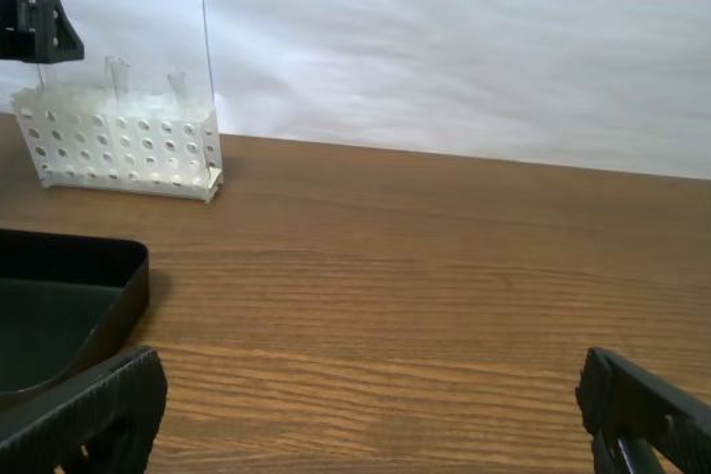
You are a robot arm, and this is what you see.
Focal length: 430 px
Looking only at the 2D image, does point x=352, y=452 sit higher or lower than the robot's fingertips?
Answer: lower
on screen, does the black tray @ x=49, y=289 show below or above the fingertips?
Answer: above
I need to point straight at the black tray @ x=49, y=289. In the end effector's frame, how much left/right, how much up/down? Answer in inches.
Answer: 10.0 left, then 4.6 down
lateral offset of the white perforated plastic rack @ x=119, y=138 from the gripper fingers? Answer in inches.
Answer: 10.0 left
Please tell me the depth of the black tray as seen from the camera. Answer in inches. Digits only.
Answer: 13.1
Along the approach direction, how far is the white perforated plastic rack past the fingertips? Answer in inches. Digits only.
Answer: 13.5
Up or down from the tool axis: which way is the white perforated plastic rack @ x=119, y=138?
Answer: down
